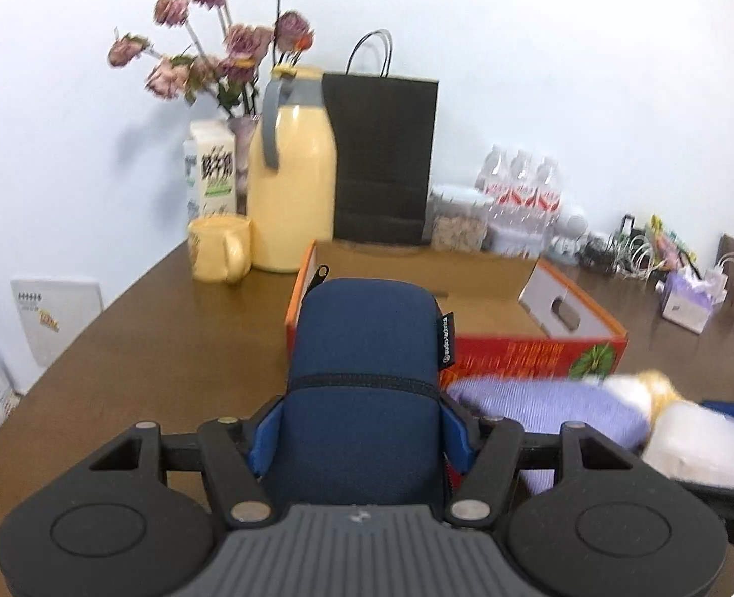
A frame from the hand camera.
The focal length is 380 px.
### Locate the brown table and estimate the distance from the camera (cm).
(x=163, y=336), 37.8 centimetres

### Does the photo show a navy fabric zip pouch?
Yes

